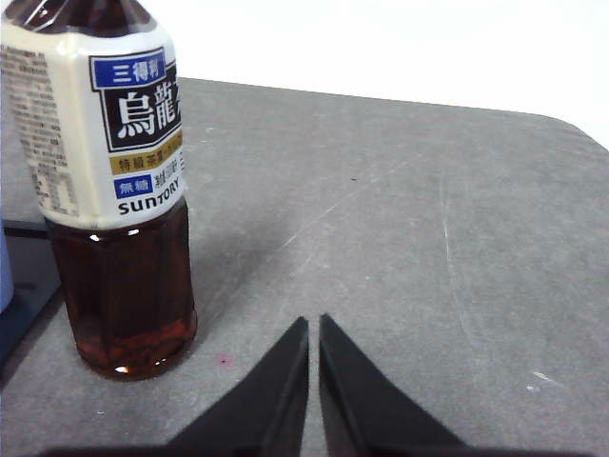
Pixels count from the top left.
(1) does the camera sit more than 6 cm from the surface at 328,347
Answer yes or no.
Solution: Yes
